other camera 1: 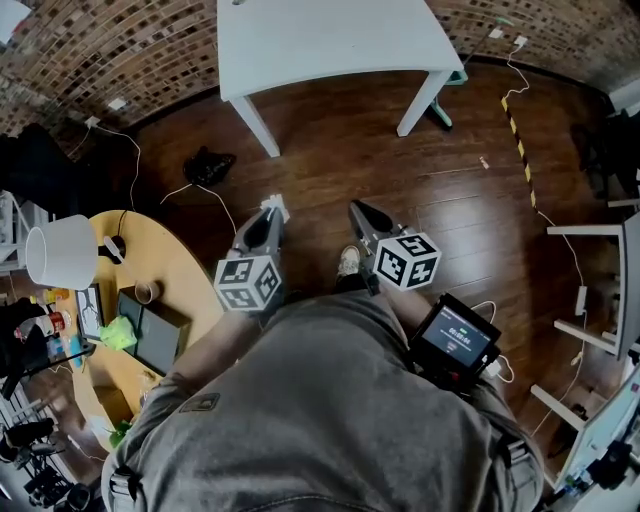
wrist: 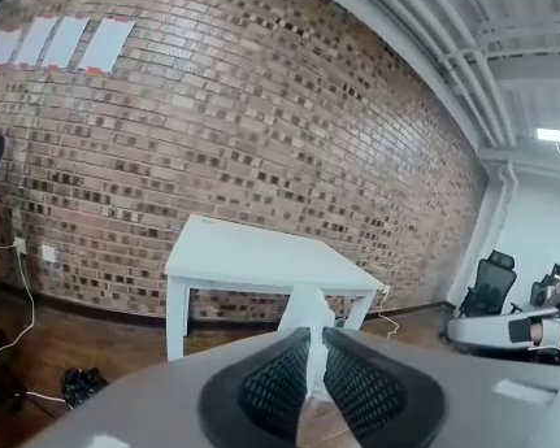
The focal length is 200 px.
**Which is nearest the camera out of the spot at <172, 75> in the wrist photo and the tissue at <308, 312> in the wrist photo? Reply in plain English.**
Weighing the spot at <172, 75> in the wrist photo against the tissue at <308, 312> in the wrist photo for camera distance, the nearer is the tissue at <308, 312> in the wrist photo.

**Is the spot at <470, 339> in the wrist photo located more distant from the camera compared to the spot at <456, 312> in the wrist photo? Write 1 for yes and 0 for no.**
0

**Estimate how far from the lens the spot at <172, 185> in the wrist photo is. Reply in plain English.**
Relative to the camera, the spot at <172, 185> in the wrist photo sits at a depth of 37.0 inches.

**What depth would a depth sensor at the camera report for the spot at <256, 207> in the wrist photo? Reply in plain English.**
Seen from the camera, the spot at <256, 207> in the wrist photo lies at a depth of 43.5 inches.

